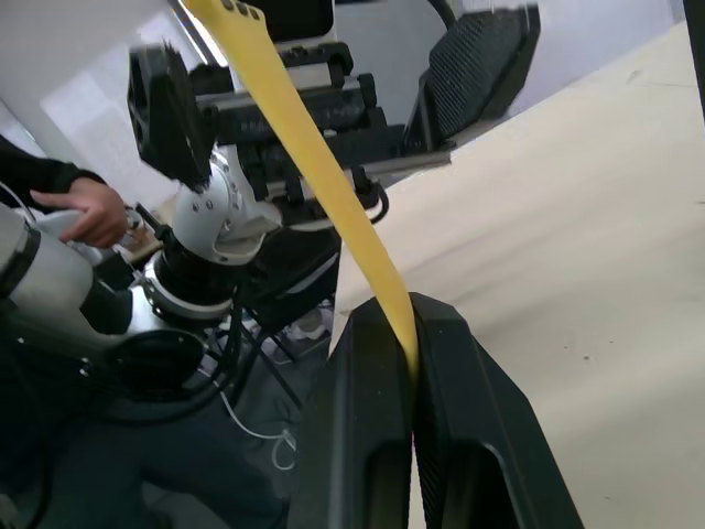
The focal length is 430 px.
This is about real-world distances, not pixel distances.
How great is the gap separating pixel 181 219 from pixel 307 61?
0.158 meters

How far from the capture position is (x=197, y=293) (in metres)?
0.300

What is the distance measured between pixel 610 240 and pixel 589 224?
0.031m

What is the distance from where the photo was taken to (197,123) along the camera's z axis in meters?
0.131

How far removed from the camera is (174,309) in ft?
0.989

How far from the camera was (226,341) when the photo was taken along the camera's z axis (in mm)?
339

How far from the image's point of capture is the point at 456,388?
0.063m

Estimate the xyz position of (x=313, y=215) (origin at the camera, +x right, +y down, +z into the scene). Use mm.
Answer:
(-15, -18, 155)

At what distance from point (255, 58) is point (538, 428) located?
2.65 inches

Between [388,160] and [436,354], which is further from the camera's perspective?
[388,160]

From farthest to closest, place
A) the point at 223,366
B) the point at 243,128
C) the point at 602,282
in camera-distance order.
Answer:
the point at 223,366 > the point at 602,282 > the point at 243,128

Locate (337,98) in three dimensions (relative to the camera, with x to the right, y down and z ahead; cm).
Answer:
(-0.6, -5.7, 14.7)

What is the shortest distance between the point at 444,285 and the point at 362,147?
210 mm

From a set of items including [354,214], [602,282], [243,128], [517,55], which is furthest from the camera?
[602,282]

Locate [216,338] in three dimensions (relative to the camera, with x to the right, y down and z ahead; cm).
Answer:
(-10.7, 5.7, 33.3)

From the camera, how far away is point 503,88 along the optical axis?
110 millimetres

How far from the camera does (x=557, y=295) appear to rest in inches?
10.36

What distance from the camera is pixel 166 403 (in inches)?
12.92

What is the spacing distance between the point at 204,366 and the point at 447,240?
0.779 feet

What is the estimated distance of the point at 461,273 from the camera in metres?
0.345

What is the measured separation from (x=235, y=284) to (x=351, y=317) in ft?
0.810

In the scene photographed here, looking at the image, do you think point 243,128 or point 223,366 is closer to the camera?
point 243,128

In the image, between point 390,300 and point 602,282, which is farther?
point 602,282
